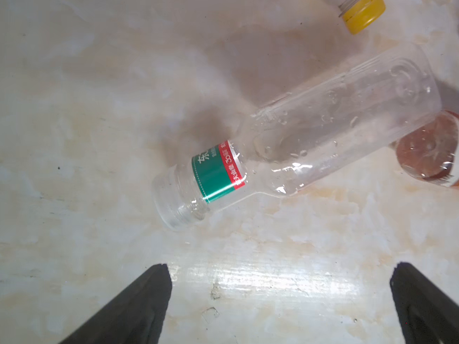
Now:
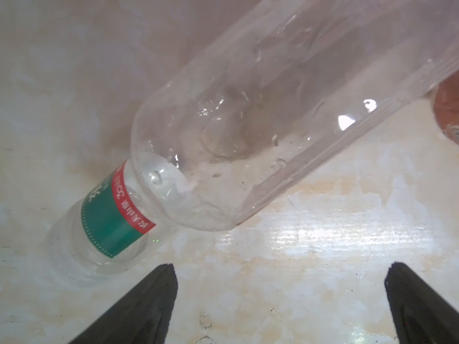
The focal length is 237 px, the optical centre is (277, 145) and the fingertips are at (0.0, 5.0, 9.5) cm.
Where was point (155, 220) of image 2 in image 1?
[247, 181]
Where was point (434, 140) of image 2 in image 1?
[393, 175]
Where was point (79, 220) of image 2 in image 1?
[191, 173]
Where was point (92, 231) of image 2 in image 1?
[202, 181]
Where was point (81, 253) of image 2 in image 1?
[187, 196]
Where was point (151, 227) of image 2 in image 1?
[241, 186]
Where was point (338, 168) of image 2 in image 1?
[336, 181]
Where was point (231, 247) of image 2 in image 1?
[253, 229]
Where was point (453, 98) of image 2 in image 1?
[407, 148]
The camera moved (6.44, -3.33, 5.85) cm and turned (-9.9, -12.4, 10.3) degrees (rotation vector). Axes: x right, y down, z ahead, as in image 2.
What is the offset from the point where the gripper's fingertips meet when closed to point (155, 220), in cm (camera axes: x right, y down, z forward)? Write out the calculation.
Match in image 1: (247, 181)
Lens distortion: small
Corrected for the turn = (247, 181) rotated by (9.9, 12.4, -10.3) degrees = (302, 140)
Disparity in x = 302 − 155 = 147 px
Pixels from centre = 302 − 277 = 25 px
Depth = (focal length × move right − pixels from centre × move ahead) / disparity = (237 × 6.44 − 25 × 5.85) / 147 = (1526.28 − 146.25) / 147 = 1380.03 / 147 = 9.4 cm
Right of the camera ≈ -4.9 cm
Down from the camera ≈ 2.8 cm
From the fingertips = (right, down, depth) − fingertips = (-4.9, 2.8, 9.4) − (0.0, 5.0, 9.5) = (-4.9, -2.2, -0.1) cm
Is that point where the fingertips would close? no
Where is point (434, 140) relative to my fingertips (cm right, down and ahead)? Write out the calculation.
Match in image 1: (393, 175)
Lens distortion: small, but non-square pixels can throw off triangulation
Depth ≈ 14.2 cm
Right of the camera = (x − centre x) × depth / focal length = (434 − 277) × 14.2 / 237 = 9.4 cm
Down from the camera = (y − centre y) × depth / focal length = (140 − 145) × 14.2 / 237 = -0.3 cm
From the fingertips = (right, down, depth) − fingertips = (9.4, -0.3, 14.2) − (0.0, 5.0, 9.5) = (9.4, -5.3, 4.7) cm
Is that point where the fingertips would close? no
